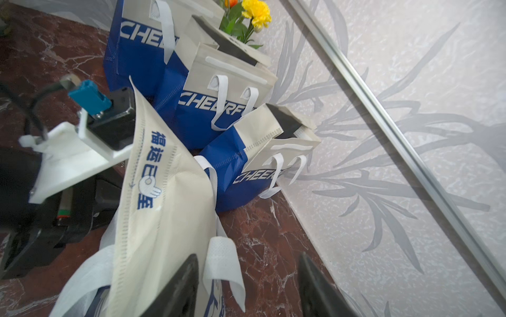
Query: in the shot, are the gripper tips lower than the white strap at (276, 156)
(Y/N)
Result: Y.
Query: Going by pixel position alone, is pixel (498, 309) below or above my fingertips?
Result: Below.
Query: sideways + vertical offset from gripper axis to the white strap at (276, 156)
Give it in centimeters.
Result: Right 5.1 cm, down 5.2 cm.
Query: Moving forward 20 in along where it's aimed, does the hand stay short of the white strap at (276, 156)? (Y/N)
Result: N.
